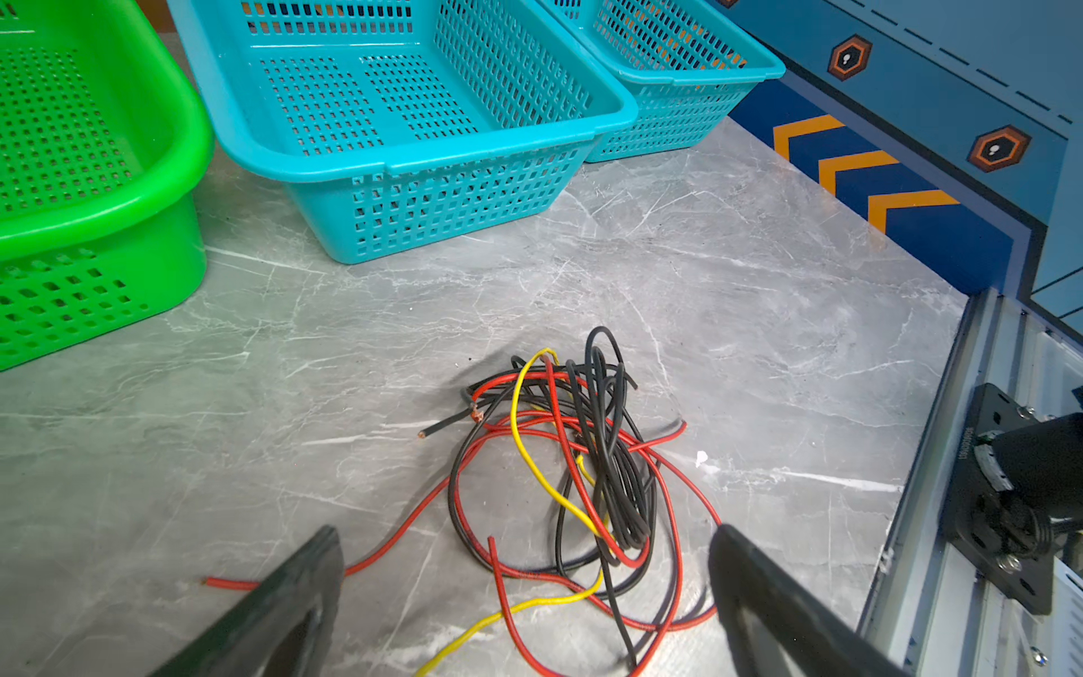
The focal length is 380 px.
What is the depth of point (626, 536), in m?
0.18
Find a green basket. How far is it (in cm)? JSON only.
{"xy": [107, 146], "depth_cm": 27.3}
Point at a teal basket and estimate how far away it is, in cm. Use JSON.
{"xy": [426, 116], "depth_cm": 38.4}
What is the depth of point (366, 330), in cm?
25.0
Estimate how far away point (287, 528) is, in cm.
18.7
